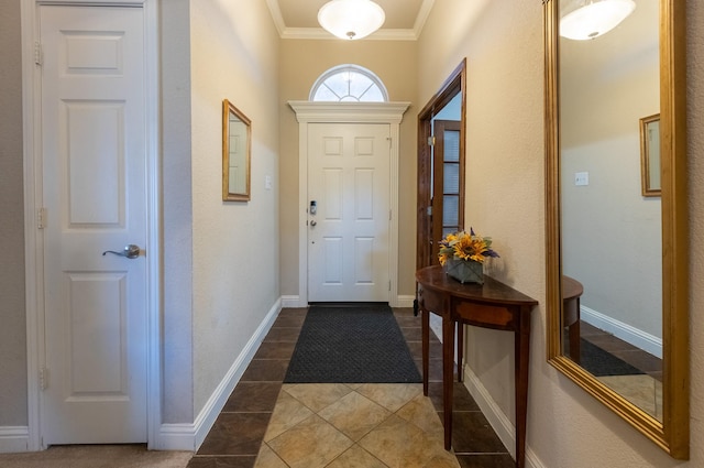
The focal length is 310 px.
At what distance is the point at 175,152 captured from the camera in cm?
144

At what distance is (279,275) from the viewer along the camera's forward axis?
11.4 feet

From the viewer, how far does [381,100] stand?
11.5 ft

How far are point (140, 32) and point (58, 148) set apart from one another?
647mm

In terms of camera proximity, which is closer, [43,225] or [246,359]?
[43,225]

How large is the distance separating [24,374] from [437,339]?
2.59 m

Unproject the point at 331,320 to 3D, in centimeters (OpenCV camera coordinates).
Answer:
(-20, 87, 310)

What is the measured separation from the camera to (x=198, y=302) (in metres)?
1.53

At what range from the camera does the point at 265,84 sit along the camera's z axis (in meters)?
2.81

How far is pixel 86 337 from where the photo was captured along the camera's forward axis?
1462 millimetres

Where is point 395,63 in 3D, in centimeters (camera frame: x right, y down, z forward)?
(48, -189, 344)

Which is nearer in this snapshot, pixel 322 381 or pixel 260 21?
pixel 322 381

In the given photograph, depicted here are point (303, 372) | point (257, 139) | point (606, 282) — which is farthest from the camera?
point (257, 139)

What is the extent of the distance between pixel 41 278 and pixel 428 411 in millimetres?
2056

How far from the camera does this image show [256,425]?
1644 millimetres

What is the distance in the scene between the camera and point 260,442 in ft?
5.02

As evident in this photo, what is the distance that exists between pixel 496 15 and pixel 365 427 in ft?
7.29

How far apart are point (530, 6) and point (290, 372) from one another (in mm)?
2400

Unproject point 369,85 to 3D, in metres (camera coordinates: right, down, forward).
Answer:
(0.20, -1.70, 3.55)

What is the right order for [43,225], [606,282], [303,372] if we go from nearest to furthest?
[606,282] → [43,225] → [303,372]

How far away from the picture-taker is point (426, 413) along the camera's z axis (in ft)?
5.70

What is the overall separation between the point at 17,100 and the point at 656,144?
2.39 m

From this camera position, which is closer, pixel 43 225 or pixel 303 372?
pixel 43 225
